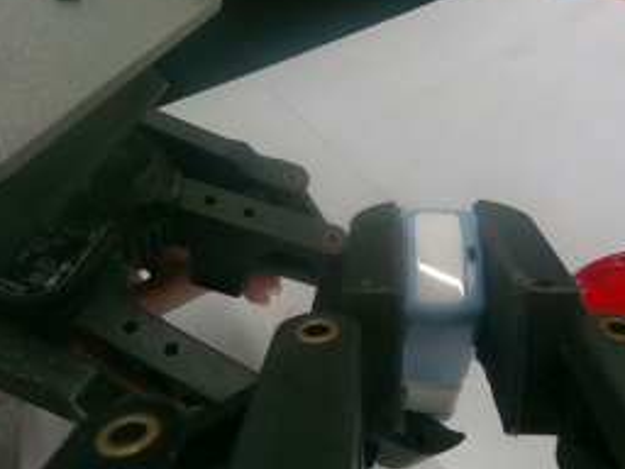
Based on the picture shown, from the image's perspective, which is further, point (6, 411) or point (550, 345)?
point (6, 411)

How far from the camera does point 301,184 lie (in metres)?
0.152

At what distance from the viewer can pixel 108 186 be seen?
132 millimetres

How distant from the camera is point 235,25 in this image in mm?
587

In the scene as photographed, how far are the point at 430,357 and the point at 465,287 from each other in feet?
0.051

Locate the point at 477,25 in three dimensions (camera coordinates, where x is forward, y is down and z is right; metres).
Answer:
(0.441, -0.182, 0.144)

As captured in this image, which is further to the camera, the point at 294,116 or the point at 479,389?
the point at 294,116

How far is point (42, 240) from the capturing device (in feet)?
0.401

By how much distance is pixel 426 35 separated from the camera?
45.3cm

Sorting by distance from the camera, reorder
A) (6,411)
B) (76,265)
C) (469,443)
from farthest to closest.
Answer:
1. (6,411)
2. (469,443)
3. (76,265)

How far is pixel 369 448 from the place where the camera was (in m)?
0.127

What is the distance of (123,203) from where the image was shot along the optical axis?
0.130 metres

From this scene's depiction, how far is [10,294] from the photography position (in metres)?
0.115

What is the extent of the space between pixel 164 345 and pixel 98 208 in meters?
0.035

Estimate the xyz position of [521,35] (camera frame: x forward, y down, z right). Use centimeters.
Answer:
(40.8, -16.3, 17.0)

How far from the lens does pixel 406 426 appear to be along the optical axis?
0.122m

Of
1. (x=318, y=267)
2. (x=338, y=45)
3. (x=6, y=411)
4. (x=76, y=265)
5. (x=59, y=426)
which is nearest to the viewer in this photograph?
(x=76, y=265)

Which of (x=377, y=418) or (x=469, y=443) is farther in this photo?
(x=469, y=443)

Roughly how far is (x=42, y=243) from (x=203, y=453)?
7.7cm

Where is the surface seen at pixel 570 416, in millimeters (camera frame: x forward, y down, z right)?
(67, 24, 34)

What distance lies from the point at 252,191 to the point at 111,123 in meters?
0.050

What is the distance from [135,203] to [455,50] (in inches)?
14.03

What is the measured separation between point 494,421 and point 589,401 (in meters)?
0.137
